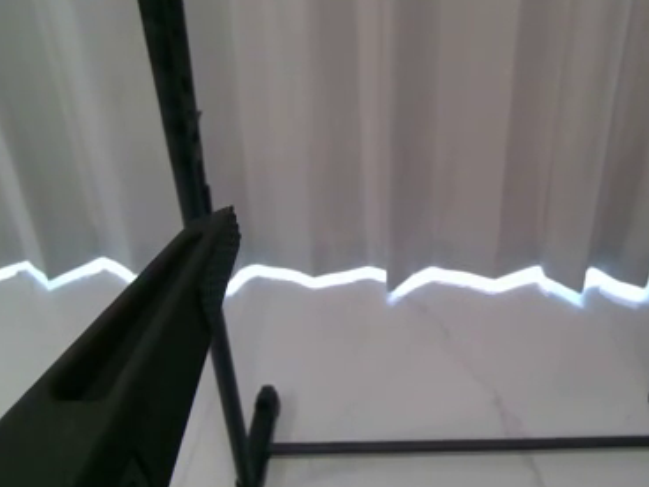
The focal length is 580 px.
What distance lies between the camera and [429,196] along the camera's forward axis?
130.0 centimetres

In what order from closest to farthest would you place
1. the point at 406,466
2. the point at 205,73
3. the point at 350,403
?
the point at 406,466
the point at 350,403
the point at 205,73

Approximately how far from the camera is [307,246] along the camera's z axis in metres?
1.371

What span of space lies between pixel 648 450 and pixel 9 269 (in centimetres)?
139.9

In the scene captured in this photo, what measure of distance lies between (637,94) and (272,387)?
932 mm

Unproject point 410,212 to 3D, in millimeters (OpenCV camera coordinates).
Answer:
(202, -72, 1315)

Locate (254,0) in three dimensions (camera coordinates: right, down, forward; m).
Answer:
(-0.126, -0.459, 1.110)

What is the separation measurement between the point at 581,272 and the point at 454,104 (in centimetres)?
50.2

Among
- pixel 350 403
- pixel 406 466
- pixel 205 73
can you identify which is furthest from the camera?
pixel 205 73

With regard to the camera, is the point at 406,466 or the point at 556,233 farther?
the point at 556,233

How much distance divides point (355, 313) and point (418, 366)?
205 mm

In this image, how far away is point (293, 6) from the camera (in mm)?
1103

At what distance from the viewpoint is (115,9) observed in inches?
44.93

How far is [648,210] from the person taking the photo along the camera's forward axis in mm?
1220

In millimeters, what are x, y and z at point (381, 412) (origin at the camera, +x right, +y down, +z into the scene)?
(106, 300, 1020)

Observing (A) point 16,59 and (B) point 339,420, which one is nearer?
(B) point 339,420

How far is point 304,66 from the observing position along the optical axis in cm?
116.2

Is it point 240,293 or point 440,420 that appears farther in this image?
point 240,293

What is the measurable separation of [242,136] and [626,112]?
2.689 ft

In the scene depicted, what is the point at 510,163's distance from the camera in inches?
48.24

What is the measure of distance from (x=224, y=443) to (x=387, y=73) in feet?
2.454

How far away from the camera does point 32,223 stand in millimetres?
1410

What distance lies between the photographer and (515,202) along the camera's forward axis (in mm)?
1274
